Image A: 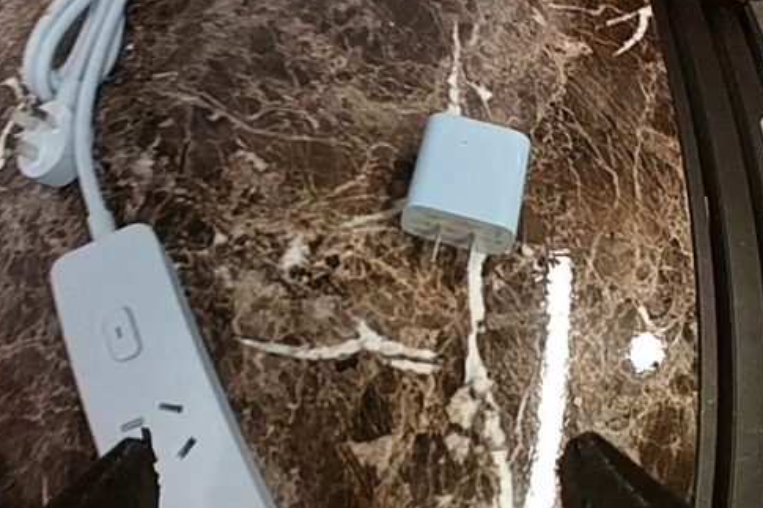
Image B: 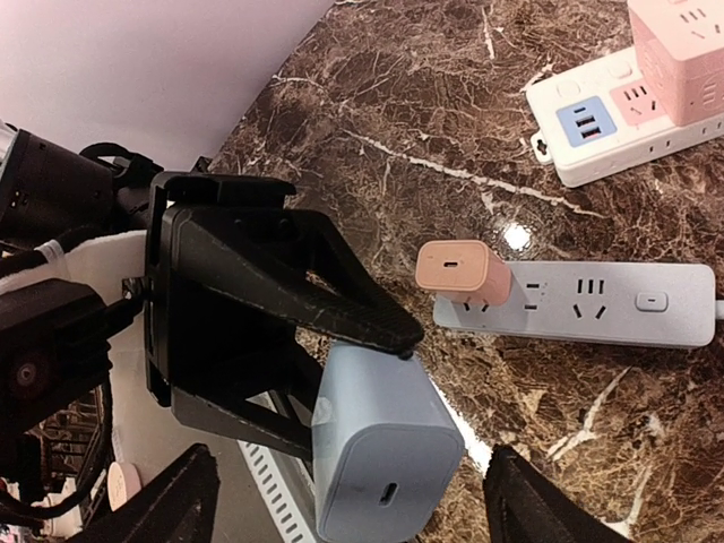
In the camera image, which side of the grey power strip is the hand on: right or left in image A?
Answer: Right.
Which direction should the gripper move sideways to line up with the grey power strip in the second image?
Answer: Right.
